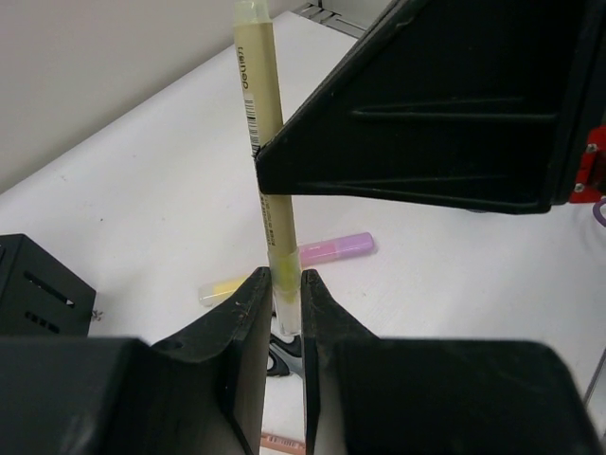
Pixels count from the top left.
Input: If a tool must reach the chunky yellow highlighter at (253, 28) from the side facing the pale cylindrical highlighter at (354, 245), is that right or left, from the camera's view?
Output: right
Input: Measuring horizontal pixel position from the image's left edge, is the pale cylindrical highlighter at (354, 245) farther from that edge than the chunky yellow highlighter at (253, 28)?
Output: yes
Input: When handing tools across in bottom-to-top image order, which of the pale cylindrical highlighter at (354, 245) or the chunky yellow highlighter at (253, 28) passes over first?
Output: the pale cylindrical highlighter
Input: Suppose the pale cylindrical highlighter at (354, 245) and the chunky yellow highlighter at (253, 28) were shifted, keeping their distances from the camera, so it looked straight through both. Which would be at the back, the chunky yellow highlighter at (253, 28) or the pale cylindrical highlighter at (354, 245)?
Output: the pale cylindrical highlighter
